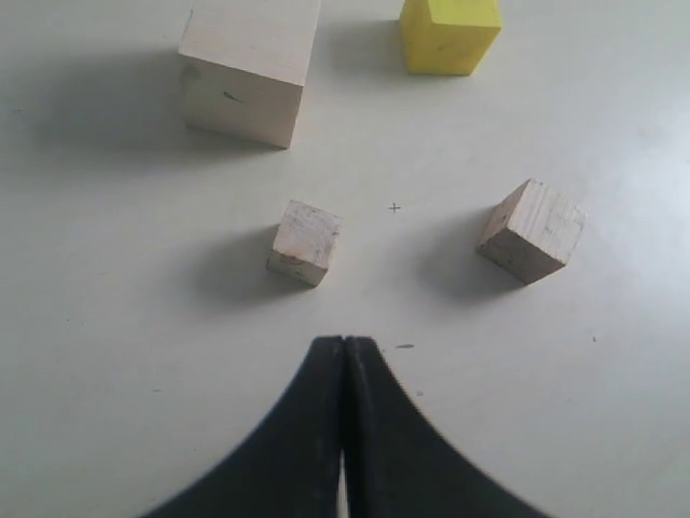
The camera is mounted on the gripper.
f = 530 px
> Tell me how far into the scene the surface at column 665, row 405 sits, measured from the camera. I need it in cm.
About 39.5 cm from the camera.
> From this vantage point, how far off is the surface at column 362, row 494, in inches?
About 2.8 in from the camera.
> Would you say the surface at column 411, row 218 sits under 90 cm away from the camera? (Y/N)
Y
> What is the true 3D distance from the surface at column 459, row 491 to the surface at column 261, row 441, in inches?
~1.1 in
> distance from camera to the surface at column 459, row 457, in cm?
It's about 7.4 cm away.
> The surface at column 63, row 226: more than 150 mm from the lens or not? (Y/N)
Y
